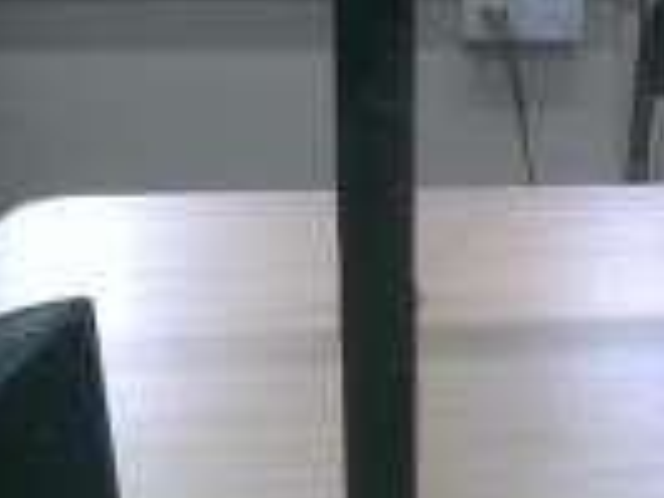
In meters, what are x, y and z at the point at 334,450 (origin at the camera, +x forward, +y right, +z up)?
(0.305, 0.002, -0.055)

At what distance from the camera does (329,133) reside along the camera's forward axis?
158.8cm

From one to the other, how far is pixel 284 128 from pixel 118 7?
0.269 metres

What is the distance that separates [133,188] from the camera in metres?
1.620

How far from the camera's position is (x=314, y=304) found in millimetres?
418

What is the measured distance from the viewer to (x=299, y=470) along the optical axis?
29.6cm

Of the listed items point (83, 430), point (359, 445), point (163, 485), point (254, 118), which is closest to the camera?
point (83, 430)

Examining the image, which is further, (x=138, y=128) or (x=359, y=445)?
(x=138, y=128)

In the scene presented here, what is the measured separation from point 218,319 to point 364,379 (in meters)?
0.193

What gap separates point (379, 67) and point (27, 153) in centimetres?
145.6

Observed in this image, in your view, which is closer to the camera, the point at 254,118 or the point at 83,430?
the point at 83,430

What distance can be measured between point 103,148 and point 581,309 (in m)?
1.289

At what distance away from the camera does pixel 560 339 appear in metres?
0.365

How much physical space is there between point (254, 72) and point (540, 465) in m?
1.328

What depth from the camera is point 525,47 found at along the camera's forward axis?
5.077 ft

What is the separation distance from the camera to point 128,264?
0.486m

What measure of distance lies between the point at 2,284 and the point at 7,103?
3.878ft

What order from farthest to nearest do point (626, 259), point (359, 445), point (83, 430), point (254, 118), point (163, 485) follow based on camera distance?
point (254, 118)
point (626, 259)
point (163, 485)
point (359, 445)
point (83, 430)

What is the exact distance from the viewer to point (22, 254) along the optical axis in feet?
1.661

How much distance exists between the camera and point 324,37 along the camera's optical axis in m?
1.550

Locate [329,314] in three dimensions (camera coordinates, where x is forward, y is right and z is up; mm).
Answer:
(409, 1, -24)

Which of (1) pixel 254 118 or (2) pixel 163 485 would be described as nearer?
(2) pixel 163 485

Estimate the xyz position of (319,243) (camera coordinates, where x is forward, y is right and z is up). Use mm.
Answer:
(492, -4, 2)
